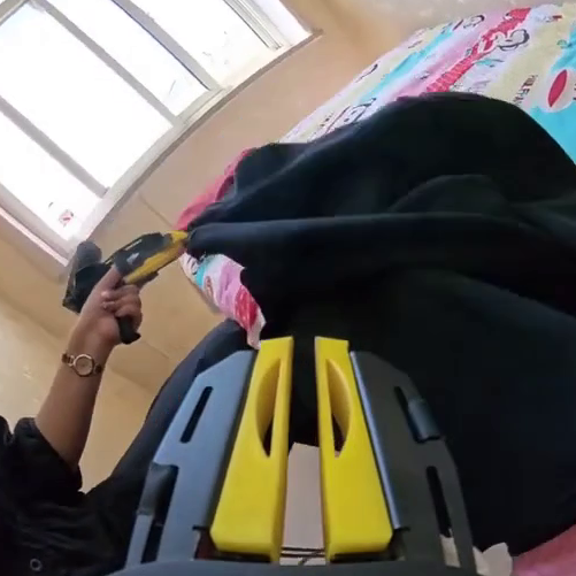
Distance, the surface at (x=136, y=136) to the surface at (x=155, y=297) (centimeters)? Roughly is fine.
~95 cm

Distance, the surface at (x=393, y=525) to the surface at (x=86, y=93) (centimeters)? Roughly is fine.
~220 cm

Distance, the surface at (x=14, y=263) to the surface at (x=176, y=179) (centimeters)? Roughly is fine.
~95 cm

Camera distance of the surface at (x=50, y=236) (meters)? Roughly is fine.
~1.49 m

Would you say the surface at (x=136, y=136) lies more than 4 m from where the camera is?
no

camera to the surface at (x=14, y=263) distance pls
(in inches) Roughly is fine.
~51 in

